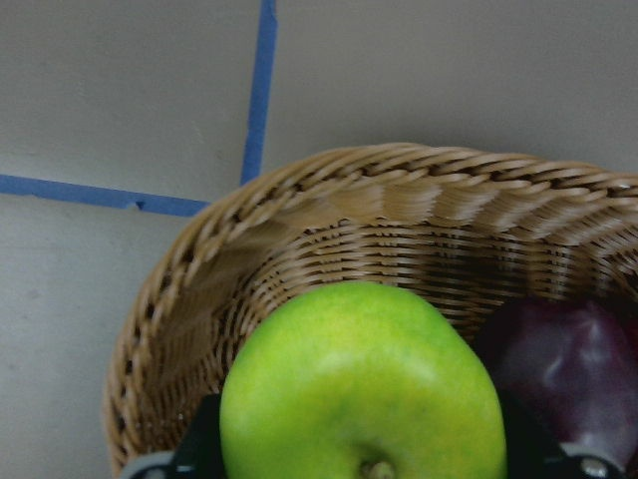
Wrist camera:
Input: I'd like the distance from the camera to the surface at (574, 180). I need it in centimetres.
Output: 19.3 cm
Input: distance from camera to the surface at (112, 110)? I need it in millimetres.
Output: 246 mm
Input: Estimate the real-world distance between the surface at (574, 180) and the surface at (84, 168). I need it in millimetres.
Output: 240 mm
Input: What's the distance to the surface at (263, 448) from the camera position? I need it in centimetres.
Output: 13.1 cm
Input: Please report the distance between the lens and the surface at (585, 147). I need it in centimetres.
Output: 26.6 cm
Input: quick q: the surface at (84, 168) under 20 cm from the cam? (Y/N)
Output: N
